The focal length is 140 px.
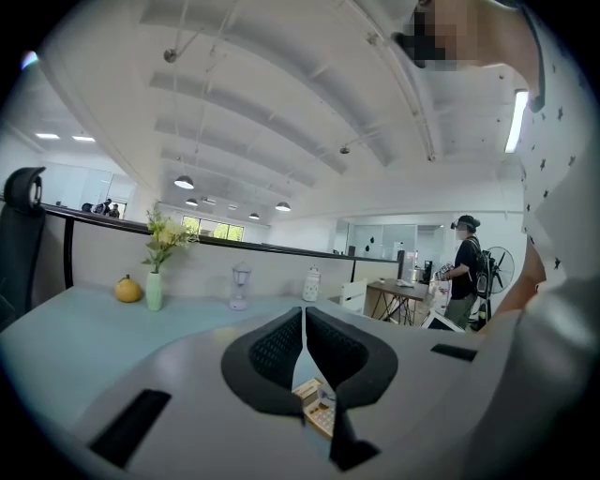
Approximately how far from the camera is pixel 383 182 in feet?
10.940

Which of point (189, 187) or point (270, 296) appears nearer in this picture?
point (270, 296)

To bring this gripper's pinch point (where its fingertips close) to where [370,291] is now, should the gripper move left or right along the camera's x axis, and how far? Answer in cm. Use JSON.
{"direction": "right", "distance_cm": 74.4}

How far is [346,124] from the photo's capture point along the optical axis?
2232 millimetres

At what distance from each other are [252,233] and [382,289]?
509.8 cm

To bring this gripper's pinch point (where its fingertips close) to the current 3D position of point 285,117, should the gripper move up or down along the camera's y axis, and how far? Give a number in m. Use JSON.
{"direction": "up", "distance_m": 2.692}

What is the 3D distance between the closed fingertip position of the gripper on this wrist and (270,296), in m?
0.668

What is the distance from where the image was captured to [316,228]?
16.717 feet

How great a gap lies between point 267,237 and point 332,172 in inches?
136.06

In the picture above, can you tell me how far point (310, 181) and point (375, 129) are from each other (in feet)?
10.066

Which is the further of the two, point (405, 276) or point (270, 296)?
point (405, 276)

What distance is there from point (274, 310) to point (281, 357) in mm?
545

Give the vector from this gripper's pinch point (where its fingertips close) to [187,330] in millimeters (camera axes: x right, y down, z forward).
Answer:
(-323, 206, 182)

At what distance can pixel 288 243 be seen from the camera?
5.448m

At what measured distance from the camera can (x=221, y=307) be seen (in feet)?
1.584

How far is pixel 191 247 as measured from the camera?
0.491 meters

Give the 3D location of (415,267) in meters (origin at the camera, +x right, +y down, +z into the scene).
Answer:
(3.746, 0.973, 3.835)

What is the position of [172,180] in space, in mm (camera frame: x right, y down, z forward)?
(-4785, -2157, 4025)

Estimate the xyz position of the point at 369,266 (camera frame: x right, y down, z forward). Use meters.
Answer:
(0.761, 0.319, 1.459)

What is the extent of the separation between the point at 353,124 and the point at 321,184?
2804mm

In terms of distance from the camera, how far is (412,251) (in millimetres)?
3831

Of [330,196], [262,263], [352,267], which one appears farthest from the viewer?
[330,196]

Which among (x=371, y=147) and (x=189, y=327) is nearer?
(x=189, y=327)

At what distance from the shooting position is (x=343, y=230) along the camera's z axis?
16.705 ft

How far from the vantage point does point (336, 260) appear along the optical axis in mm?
1065

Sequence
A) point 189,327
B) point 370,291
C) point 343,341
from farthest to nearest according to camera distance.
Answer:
point 370,291 > point 189,327 > point 343,341

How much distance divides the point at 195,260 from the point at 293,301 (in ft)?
1.641
